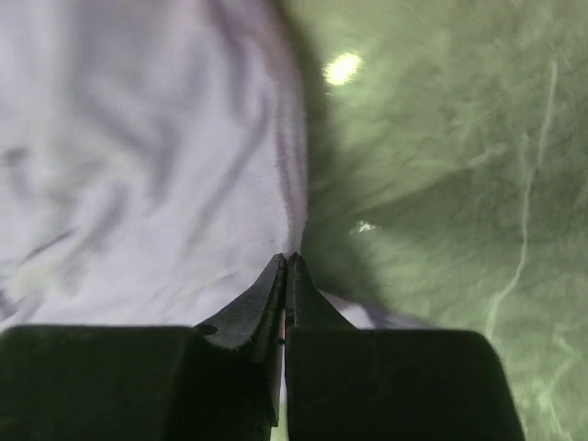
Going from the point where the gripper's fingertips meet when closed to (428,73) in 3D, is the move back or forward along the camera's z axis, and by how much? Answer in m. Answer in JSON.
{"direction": "back", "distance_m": 0.025}

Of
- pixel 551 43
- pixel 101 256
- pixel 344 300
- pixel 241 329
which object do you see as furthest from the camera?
pixel 101 256

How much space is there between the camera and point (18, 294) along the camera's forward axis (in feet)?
0.978

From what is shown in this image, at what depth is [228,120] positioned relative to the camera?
6.35 inches

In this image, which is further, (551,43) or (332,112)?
(332,112)

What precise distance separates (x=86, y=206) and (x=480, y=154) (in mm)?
218

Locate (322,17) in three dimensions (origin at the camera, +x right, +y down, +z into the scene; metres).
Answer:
(0.008, -0.074, 0.132)

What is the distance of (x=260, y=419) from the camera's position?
7.2 cm

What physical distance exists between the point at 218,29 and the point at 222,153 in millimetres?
53

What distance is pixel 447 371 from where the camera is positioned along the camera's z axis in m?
0.031

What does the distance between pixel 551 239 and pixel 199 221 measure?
161 millimetres

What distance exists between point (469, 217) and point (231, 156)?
10.6 cm

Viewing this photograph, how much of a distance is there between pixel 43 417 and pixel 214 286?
0.620 feet

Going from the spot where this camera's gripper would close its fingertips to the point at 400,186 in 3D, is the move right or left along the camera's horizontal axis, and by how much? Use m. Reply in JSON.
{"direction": "right", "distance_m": 0.045}

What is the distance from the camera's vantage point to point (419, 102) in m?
0.130

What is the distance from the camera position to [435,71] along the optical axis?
0.124 m

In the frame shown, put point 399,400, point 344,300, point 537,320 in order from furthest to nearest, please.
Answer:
1. point 344,300
2. point 537,320
3. point 399,400

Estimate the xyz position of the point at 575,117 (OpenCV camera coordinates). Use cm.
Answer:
(8.6, -3.2, 11.2)

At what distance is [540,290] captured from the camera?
0.139 metres

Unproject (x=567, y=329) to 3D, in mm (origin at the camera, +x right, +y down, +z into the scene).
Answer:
(104, 43, 140)

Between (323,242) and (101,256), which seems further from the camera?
(101,256)

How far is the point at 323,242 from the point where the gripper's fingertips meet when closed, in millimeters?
29

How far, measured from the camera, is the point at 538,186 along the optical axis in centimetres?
12.4

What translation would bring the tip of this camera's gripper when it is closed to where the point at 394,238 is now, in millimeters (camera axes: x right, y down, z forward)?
(45, -10, 7)

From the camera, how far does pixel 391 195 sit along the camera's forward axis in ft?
0.487

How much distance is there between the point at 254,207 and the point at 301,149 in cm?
4.1

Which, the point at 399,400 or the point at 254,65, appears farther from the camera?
the point at 254,65
